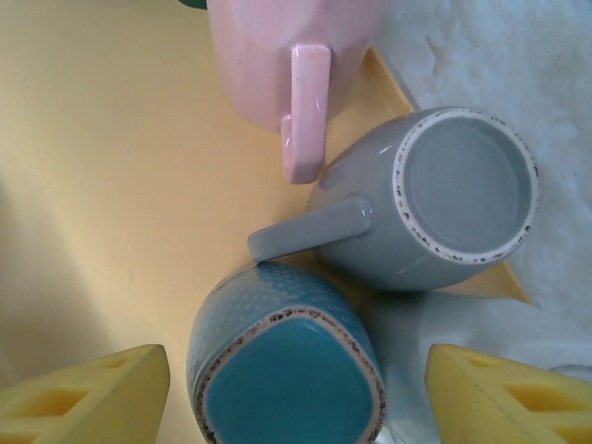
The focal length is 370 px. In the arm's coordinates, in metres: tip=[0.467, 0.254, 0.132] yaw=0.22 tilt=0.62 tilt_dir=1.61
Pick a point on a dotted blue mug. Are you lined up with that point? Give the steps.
Dotted blue mug: pixel (282, 369)
Where the gripper would land if it went straight down: (294, 356)
Offset right in the image ≈ -0.003 m
Offset up in the image ≈ -0.003 m
Image right, in the arm's axes = (cos(yaw), sin(yaw)) = (cos(0.22), sin(0.22)) = (0.976, 0.218)
Image up, in the arm's axes = (-sin(yaw), cos(yaw)) = (-0.218, 0.976)
Move = offset right × image right + offset up × image up = -0.003 × (0.976, 0.218) + (-0.003) × (-0.218, 0.976) = (-0.002, -0.004) m
New position = tip + move = (0.467, 0.254) + (-0.002, -0.004) = (0.465, 0.250) m
Length of the move = √((-0.002)² + (-0.004)²) = 0.004 m
Lined up (within 0.02 m)? 0.004 < 0.02, so yes
